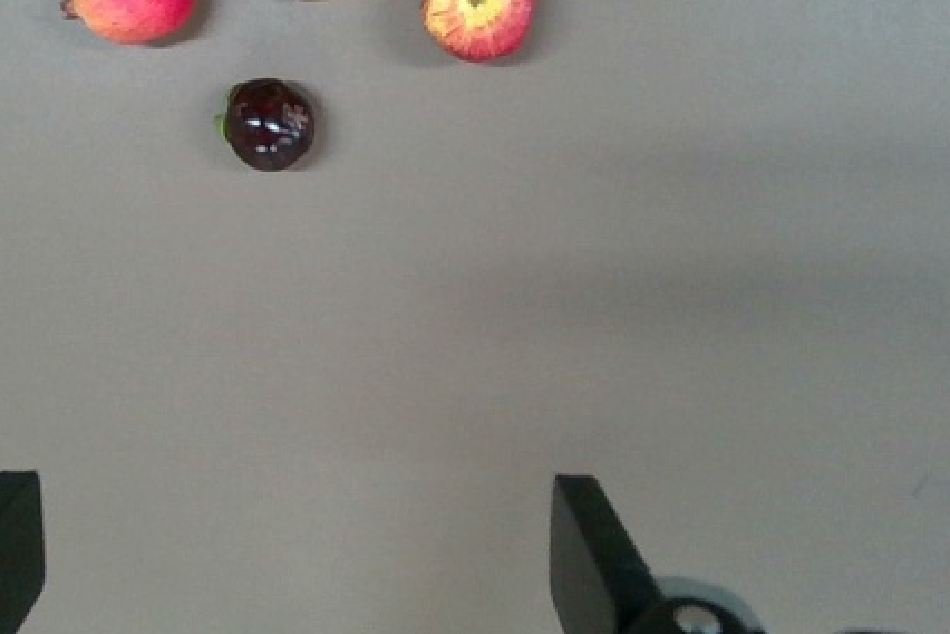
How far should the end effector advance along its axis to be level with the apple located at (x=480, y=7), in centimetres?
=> 36.3 centimetres
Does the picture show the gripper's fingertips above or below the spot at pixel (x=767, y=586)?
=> above
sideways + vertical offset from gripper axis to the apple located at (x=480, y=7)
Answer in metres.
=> 0.087 metres right, 0.141 metres up
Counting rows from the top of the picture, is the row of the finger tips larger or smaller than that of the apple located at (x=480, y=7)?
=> larger
